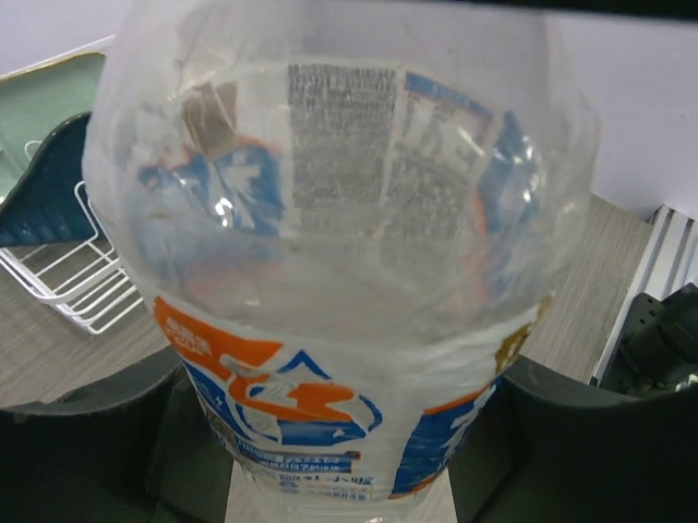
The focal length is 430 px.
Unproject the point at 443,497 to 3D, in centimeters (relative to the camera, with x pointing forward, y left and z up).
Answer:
(38.9, -8.5, -21.4)

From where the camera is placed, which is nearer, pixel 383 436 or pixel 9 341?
pixel 383 436

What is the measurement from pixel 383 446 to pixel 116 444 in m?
0.039

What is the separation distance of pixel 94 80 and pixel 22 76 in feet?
0.233

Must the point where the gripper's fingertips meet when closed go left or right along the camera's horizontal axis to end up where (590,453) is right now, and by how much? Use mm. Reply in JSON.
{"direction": "right", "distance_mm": 34}

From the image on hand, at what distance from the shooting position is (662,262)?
1.978 feet

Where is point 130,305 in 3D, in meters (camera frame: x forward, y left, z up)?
(0.454, 0.234, -0.045)

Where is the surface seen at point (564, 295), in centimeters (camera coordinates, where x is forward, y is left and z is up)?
(54.6, -27.5, -4.1)

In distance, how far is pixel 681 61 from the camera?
1.795 ft

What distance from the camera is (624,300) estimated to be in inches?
21.75

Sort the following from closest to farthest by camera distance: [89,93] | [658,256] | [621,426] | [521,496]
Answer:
[621,426] → [521,496] → [89,93] → [658,256]

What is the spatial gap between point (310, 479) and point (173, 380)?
0.128 feet

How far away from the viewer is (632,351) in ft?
1.578

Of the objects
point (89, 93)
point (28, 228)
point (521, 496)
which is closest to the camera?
point (521, 496)

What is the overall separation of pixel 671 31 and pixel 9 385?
0.844 metres

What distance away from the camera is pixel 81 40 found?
1.796ft

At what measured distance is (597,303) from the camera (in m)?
0.547

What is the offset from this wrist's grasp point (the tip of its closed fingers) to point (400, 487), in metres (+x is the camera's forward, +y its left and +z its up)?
(-0.086, -0.011, -0.015)

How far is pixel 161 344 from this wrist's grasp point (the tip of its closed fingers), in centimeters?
35.2

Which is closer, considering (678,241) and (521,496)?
(521,496)

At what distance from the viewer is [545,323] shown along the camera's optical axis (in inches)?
20.34

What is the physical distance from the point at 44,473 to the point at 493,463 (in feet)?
0.249

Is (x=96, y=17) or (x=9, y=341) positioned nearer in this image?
(x=9, y=341)

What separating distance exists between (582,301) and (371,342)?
22.98 inches

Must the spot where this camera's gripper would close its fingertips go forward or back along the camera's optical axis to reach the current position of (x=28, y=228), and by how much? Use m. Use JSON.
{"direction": "forward", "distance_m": 0.261}

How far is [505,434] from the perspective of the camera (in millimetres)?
79

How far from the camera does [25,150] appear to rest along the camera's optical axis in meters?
0.467
